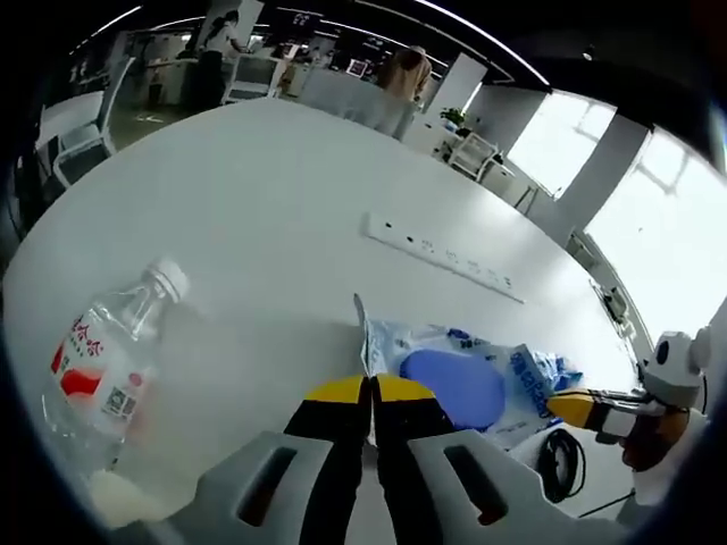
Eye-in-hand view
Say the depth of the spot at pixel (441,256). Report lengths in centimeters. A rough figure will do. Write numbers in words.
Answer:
thirty-two centimetres
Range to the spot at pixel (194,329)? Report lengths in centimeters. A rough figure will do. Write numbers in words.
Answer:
thirteen centimetres
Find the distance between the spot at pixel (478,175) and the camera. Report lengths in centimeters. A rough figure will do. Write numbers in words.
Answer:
two hundred seventy-six centimetres
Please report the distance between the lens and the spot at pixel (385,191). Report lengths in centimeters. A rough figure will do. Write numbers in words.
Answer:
thirty-nine centimetres
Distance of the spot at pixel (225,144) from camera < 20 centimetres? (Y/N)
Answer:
N
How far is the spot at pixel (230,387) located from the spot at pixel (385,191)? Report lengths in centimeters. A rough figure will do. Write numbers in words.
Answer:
thirty-six centimetres
